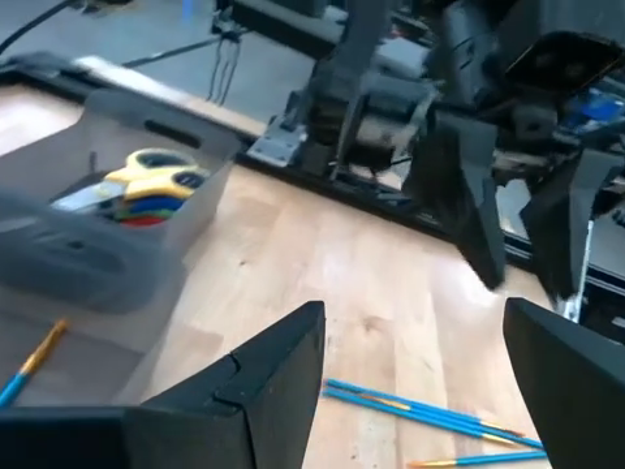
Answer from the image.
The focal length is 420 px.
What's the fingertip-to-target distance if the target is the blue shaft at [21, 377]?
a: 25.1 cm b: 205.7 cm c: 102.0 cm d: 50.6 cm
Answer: a: 25.1 cm
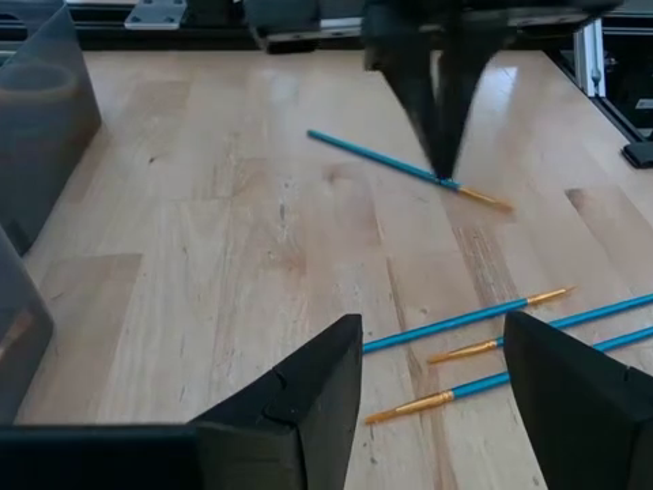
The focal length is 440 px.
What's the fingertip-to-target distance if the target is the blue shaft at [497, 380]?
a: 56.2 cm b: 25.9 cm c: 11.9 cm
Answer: c: 11.9 cm
